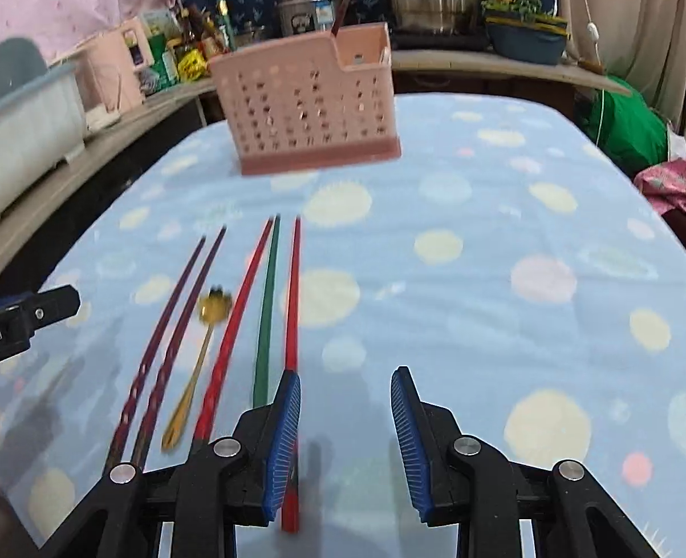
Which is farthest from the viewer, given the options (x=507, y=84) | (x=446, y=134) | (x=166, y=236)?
(x=507, y=84)

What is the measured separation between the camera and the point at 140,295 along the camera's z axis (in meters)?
0.266

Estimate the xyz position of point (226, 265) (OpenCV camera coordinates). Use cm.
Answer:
(-9.3, -1.1, 27.4)

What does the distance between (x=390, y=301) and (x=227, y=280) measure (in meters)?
0.125

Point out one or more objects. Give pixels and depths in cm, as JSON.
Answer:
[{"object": "red chopstick", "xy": [293, 304], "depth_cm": 23.0}]

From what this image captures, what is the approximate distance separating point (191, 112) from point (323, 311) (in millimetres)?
788

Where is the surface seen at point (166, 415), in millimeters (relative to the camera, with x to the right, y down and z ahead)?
(-105, 80, 181)

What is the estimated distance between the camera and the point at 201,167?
1.478ft

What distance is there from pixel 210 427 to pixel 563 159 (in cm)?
42.2

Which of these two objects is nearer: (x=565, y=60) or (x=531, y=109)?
(x=531, y=109)

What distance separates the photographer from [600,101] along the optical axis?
0.717m

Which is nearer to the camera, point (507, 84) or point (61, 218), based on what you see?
point (61, 218)

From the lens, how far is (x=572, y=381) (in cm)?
15.7

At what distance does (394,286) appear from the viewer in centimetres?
22.9

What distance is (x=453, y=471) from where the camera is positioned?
0.070m

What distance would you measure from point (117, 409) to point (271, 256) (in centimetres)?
16.2

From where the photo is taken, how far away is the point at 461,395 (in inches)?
6.55

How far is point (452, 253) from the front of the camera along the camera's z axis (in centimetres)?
24.3
